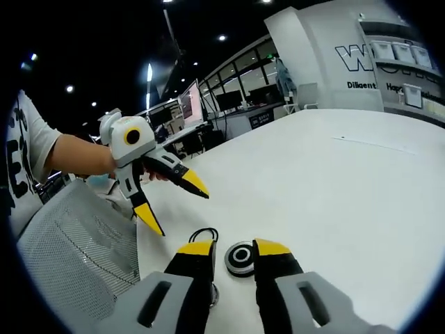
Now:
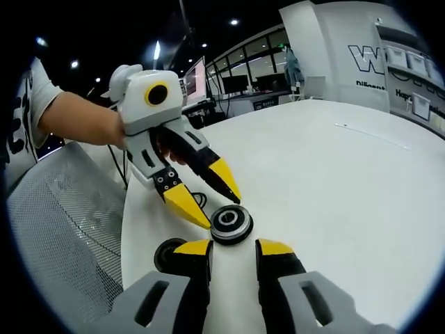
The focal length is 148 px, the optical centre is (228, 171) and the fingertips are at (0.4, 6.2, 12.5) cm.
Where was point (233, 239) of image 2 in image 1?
[247, 273]
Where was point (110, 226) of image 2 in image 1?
[125, 258]
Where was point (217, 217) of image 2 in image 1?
[231, 254]
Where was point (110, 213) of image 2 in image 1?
[124, 247]
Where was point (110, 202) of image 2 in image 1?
[122, 235]
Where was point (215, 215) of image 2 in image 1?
[230, 252]
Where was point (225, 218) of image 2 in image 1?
[239, 255]
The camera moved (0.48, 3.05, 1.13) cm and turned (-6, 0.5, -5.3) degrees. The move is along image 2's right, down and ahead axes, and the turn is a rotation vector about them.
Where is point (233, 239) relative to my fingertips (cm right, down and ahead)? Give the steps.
Same point in image 1: (247, 273)
Lens distortion: too large to triangulate
Depth by eye ≈ 12.6 cm
Right of the camera ≈ 0.4 cm
Down from the camera ≈ 6.3 cm
From the fingertips = (right, down, depth) - fingertips = (0.4, 6.3, 12.6) - (0.4, 6.2, 12.5) = (0.0, 0.1, 0.1) cm
Would the fingertips close on that exact spot? yes
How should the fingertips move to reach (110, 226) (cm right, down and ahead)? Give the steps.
Same point in image 1: (125, 258)
Lens distortion: too large to triangulate
Depth by eye ≈ 17.7 cm
Right of the camera ≈ -19.7 cm
Down from the camera ≈ 9.2 cm
From the fingertips = (right, down, depth) - fingertips = (-19.7, 9.2, 17.7) - (0.4, 6.2, 12.5) = (-20.1, 3.0, 5.2) cm
Would the fingertips close on that exact spot? no
